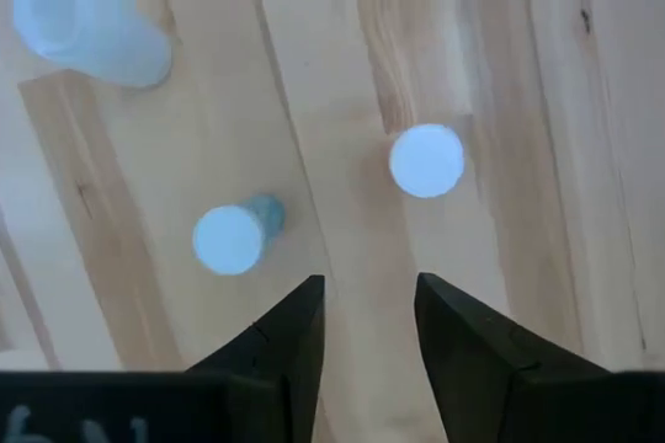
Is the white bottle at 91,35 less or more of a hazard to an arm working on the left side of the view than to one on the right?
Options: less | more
more
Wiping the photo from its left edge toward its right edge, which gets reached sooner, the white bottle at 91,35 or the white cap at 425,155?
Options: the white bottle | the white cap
the white bottle
